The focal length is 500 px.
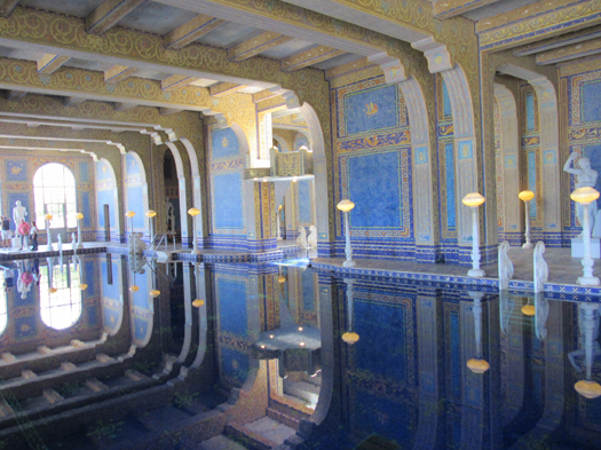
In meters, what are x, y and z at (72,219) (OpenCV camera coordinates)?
(-10.07, -0.25, 21.75)

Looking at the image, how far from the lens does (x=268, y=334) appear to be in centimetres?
574

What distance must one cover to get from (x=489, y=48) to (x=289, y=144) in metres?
10.9

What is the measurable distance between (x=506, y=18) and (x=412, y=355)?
21.2ft

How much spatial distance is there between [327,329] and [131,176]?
15530 millimetres

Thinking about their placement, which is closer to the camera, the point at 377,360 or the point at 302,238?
the point at 377,360

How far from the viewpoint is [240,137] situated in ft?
44.6

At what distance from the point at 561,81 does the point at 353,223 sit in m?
5.36

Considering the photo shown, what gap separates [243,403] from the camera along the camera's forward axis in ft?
12.0

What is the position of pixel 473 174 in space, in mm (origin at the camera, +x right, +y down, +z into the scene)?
(3030, -883, 8873)

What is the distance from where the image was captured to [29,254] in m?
16.7

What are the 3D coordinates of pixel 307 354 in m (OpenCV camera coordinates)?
(0.07, 1.24, 4.80)

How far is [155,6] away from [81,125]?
354 inches

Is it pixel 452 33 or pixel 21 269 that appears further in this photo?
pixel 21 269

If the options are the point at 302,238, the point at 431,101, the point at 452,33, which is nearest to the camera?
the point at 452,33

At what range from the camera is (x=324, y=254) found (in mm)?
11798

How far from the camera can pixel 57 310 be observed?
743 centimetres

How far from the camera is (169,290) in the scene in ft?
29.9

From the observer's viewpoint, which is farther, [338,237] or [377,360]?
[338,237]

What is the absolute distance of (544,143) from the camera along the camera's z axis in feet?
36.5

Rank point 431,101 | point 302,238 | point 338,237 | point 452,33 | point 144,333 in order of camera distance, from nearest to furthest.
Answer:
point 144,333 → point 452,33 → point 431,101 → point 338,237 → point 302,238

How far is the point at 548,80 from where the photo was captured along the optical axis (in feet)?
35.0

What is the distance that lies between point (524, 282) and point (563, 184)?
15.7 ft
